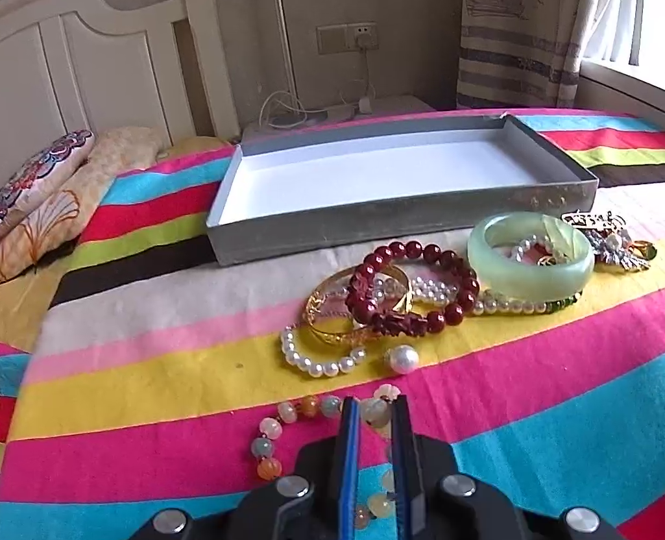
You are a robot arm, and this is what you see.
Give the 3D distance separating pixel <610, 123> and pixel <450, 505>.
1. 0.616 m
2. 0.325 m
1. 0.616 m
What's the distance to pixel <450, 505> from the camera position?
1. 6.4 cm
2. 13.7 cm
1. 6.4 cm
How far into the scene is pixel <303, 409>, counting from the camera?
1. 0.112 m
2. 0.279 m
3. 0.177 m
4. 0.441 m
3. 0.177 m
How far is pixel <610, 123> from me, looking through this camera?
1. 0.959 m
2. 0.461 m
2. 0.461 m
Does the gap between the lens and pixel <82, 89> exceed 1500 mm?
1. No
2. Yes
1. No
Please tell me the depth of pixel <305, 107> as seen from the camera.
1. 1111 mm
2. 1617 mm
1. 1111 mm
